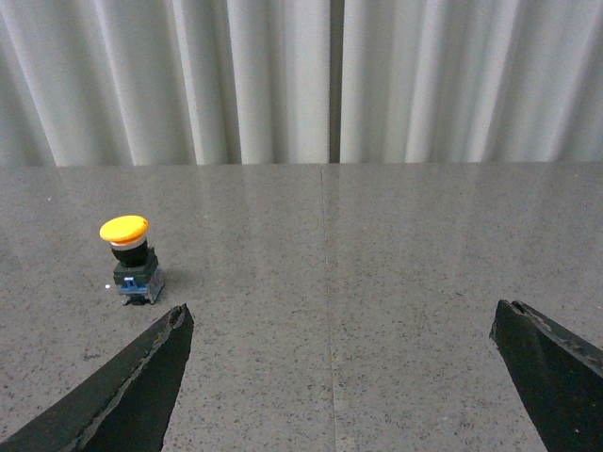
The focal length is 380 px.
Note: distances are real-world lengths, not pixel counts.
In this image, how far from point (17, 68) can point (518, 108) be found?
0.854 m

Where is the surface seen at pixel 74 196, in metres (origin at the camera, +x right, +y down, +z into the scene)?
(-0.340, -0.051, 0.558)

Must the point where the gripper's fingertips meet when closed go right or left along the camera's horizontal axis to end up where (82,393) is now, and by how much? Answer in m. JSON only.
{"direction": "left", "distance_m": 0.047}

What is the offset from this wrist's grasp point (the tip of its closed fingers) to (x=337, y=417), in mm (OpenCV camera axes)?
(16, 101, 146)

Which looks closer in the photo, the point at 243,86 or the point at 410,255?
the point at 410,255

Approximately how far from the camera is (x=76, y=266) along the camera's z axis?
0.401m

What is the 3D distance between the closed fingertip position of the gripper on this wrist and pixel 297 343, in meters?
0.214

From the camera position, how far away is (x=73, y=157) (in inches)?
26.87

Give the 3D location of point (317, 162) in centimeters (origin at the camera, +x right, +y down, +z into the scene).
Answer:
(2.9, -12.3, 68.2)

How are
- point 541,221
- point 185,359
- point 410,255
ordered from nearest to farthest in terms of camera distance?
point 185,359 → point 410,255 → point 541,221

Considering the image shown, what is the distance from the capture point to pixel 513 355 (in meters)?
0.092

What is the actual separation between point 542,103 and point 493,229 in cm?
34.4

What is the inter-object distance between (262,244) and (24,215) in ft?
1.140

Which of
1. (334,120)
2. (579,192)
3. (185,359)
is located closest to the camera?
(185,359)

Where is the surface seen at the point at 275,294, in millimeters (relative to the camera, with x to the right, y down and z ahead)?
(-25, 60, 355)

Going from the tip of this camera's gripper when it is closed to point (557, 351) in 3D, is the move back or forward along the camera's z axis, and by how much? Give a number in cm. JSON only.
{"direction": "back", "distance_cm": 2.3}

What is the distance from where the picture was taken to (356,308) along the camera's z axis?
337 millimetres

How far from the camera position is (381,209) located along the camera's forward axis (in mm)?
506

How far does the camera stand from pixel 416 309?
335 mm

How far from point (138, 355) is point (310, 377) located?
217 millimetres

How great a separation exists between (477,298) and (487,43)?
17.92 inches

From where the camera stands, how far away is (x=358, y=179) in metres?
0.594

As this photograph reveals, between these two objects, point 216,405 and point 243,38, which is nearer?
point 216,405

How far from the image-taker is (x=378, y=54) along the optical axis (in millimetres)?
599

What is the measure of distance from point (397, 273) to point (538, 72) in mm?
495

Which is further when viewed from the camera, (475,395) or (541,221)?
(541,221)

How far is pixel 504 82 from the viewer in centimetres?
61.2
